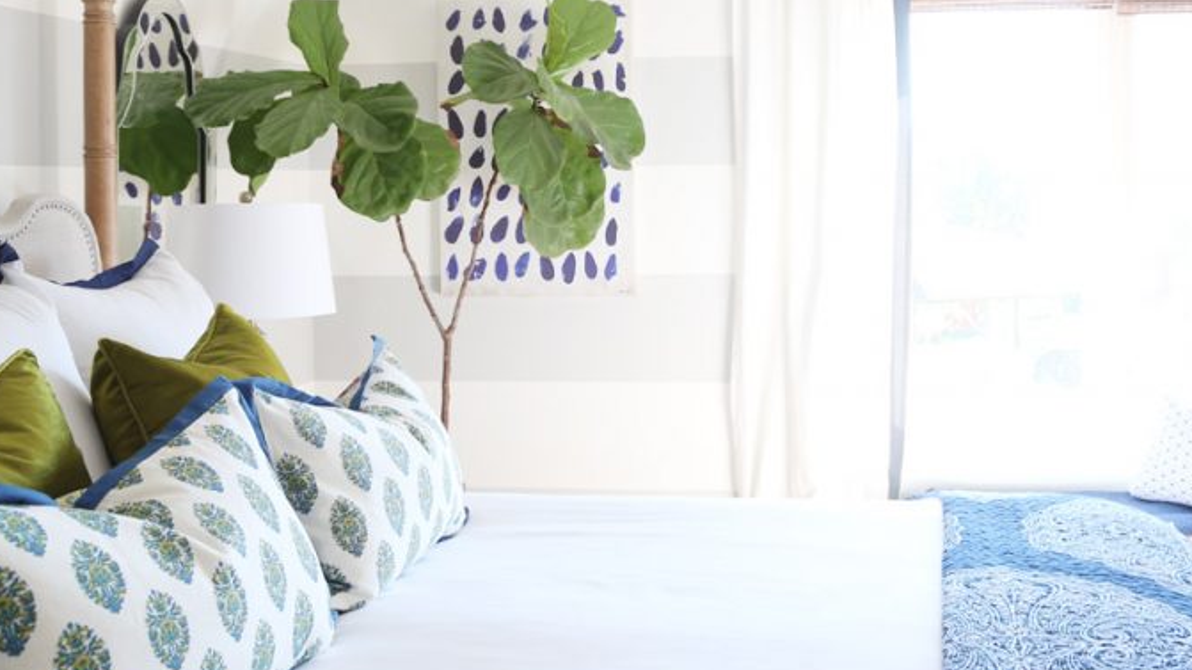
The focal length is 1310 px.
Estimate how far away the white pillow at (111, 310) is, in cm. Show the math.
Opposite edges: (2, 265), (215, 308)
Actual size: about 39.2 cm
Apparent size = sqrt((215 - 2)^2 + (308 - 265)^2) = 217 px
Distance = focal length * actual size / apparent size = 1310 * 39.2 / 217 = 236.6 cm
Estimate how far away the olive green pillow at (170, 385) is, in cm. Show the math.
Opposite edges: (93, 416), (264, 334)
Actual size: about 28.8 cm
Apparent size = sqrt((264 - 93)^2 + (416 - 334)^2) = 190 px
Distance = focal length * actual size / apparent size = 1310 * 28.8 / 190 = 198.6 cm
